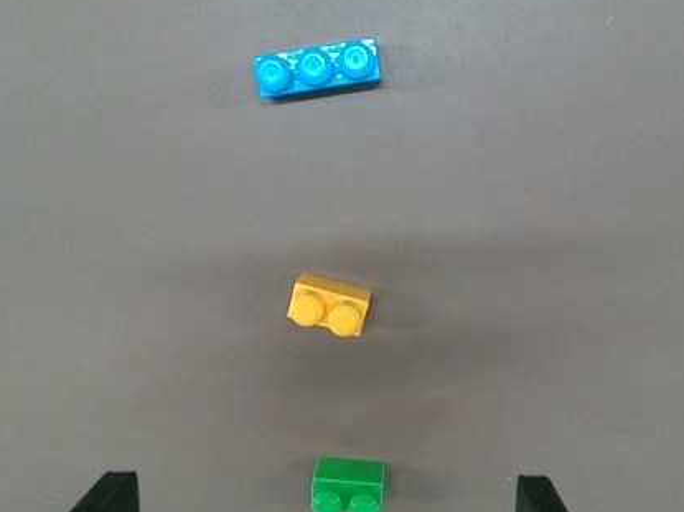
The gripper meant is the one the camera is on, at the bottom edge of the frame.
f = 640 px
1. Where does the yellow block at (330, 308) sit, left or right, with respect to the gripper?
left
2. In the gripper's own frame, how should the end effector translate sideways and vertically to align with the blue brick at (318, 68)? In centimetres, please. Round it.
left 3, up 17
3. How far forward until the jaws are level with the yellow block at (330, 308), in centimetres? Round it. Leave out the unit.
35
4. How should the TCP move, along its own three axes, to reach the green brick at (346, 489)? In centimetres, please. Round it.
left 1, down 18, forward 38
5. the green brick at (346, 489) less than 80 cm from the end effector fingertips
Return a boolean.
true
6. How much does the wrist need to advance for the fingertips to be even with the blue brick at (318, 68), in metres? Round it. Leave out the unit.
0.33
